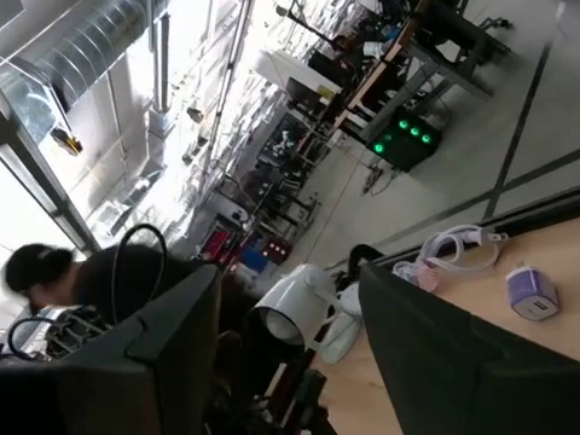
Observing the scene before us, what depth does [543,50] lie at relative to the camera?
2903mm

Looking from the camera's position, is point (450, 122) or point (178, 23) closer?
point (450, 122)

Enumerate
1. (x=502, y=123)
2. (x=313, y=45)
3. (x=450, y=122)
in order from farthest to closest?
(x=313, y=45) > (x=450, y=122) > (x=502, y=123)

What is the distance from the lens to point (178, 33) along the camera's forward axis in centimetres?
420.8

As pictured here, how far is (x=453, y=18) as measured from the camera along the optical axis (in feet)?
11.190

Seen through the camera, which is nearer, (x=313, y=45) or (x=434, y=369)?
(x=434, y=369)

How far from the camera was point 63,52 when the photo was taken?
2.663 meters

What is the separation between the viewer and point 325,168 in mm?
5944

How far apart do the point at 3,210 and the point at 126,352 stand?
13.707ft

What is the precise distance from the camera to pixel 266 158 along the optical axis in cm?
552.2

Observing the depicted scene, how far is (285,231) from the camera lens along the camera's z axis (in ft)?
19.745

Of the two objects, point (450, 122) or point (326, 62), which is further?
point (326, 62)

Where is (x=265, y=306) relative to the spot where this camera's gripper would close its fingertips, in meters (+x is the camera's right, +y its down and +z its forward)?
(-0.042, 0.123, 0.516)

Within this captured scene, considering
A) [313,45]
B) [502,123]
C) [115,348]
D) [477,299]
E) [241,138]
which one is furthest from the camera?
[241,138]

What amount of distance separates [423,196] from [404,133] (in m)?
0.680

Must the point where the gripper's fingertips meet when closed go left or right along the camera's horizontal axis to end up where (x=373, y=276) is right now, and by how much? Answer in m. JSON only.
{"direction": "right", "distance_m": 0.019}

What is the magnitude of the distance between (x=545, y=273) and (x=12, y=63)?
317.2 centimetres

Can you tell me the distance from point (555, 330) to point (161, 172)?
535.2 cm

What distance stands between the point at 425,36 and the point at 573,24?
1077 millimetres

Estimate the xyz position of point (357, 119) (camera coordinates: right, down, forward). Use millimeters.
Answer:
(661, -986, 3983)

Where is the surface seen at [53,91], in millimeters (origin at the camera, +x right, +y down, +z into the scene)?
(-1672, -895, 2632)

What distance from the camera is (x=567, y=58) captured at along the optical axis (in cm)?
251.8

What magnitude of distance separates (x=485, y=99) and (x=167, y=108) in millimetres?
3456

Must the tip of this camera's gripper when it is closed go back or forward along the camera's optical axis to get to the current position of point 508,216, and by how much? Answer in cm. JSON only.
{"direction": "forward", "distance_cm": 34.0}

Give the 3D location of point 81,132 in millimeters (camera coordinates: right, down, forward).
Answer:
(-2096, -858, 3773)

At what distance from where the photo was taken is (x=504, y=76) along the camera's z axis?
321.9 centimetres

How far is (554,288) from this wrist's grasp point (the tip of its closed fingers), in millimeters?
329
